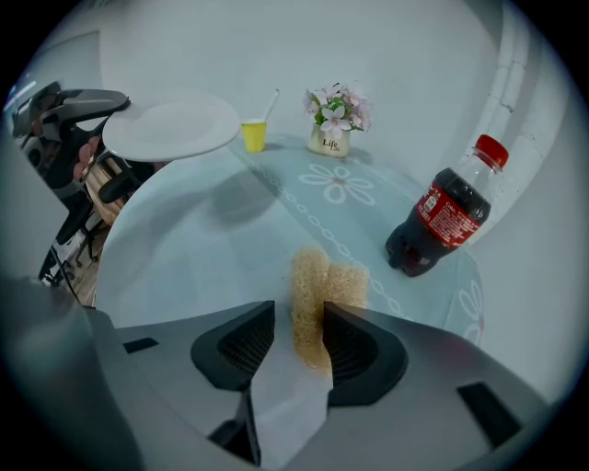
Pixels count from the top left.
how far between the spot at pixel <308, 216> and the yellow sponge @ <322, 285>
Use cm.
9.7 centimeters
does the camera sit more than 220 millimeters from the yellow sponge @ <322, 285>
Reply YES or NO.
NO
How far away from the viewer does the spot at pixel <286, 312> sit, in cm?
10.7 centimeters
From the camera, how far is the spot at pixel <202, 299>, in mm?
104 millimeters
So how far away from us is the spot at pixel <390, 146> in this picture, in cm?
52.8 centimeters
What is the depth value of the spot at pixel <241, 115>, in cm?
63.8 centimeters
